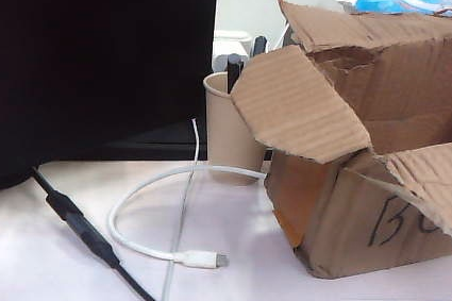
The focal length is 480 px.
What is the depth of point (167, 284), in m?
0.344
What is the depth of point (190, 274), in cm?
35.5
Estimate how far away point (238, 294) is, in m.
0.341
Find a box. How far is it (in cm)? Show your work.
Pixel: (395, 117)
Endpoints: (383, 15), (383, 268)
Size in pixels = 268 - 15 = 253 px
Physical size ≈ 19.3 cm
Distance from the camera = focal length · physical size / size in pixels = 480 · 19.3 / 253 = 36.6 cm
